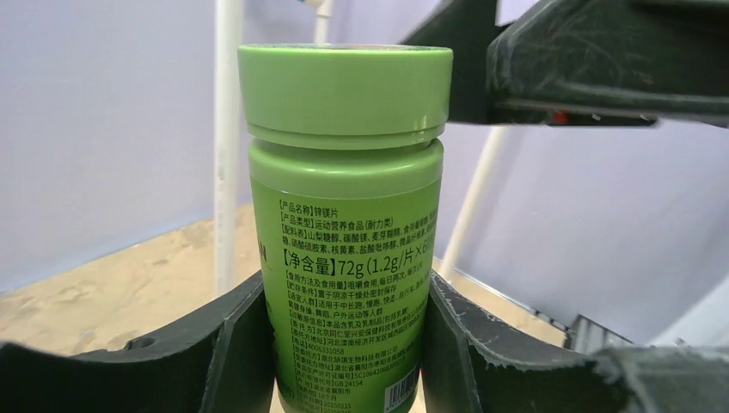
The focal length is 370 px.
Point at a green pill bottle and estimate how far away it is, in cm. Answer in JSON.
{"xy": [345, 103], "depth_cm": 6.7}
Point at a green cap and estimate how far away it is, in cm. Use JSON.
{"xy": [327, 89], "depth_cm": 6.6}
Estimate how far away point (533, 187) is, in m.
0.706
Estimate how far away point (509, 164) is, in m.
0.717
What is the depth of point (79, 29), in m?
0.486
